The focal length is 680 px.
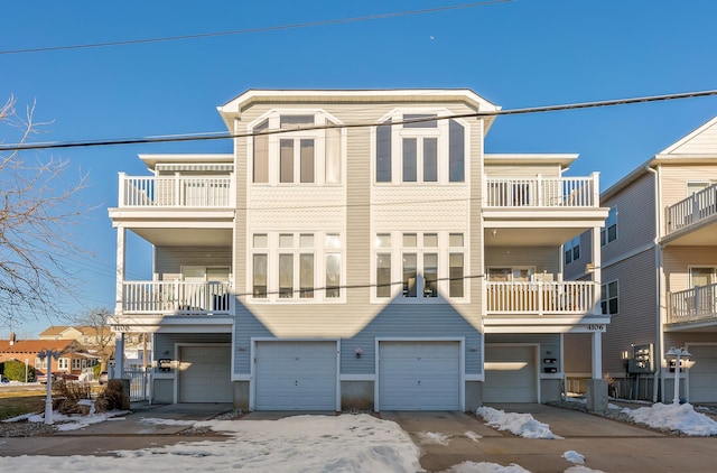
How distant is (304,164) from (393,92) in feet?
10.5

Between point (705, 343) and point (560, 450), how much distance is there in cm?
1241

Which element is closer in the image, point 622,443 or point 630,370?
point 622,443

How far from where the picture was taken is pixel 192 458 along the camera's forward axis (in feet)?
34.6

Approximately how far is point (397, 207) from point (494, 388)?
6778mm

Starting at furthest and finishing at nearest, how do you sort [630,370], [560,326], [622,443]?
[630,370] > [560,326] > [622,443]

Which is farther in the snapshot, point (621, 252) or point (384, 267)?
point (621, 252)

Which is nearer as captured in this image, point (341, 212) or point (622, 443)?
point (622, 443)

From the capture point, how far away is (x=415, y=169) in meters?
19.0

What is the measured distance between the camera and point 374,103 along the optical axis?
19.2 meters

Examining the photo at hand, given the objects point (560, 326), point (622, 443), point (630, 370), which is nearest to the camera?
point (622, 443)

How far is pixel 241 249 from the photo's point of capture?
18875 millimetres

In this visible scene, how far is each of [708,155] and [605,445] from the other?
42.5ft

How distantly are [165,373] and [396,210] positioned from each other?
8.99 m

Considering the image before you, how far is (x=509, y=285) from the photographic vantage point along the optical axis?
1898cm

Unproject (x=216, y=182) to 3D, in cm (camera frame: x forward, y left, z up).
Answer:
(1956, 408, 156)

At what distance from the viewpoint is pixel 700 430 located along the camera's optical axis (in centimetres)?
1399

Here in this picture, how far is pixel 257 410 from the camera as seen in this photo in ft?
60.9

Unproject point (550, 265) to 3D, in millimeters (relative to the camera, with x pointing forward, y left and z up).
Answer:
(21719, -6136, -912)

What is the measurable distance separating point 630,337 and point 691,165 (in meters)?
6.30

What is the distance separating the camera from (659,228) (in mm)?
21844

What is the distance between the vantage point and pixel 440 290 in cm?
1867

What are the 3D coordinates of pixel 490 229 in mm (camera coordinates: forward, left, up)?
(19516, -3778, 209)
